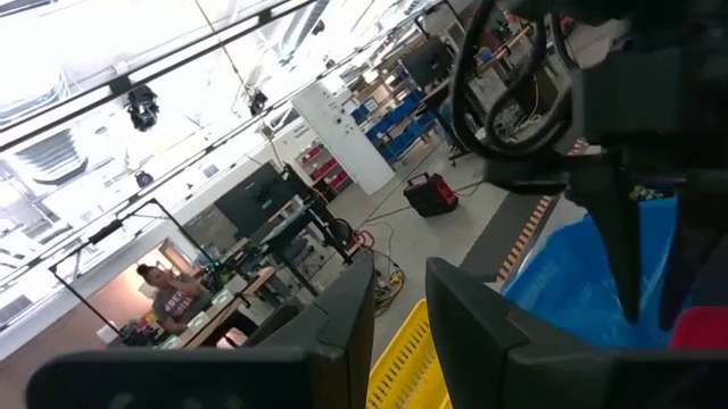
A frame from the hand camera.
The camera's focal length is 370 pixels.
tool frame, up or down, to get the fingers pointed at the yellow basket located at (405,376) down
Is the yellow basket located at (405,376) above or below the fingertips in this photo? Below.
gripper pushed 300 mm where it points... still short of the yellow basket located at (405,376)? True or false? False.
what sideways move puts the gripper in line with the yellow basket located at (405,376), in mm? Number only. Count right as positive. +27
